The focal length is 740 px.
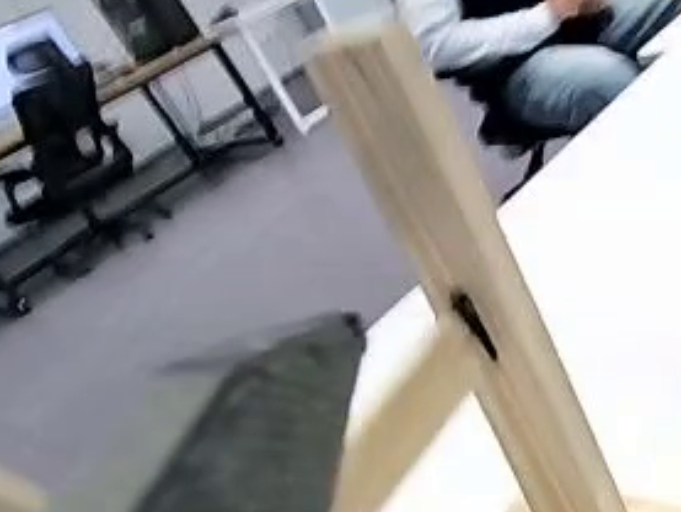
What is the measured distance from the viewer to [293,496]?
0.265 feet

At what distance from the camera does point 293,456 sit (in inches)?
3.20

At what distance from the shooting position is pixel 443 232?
20.4 cm

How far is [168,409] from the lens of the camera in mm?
72
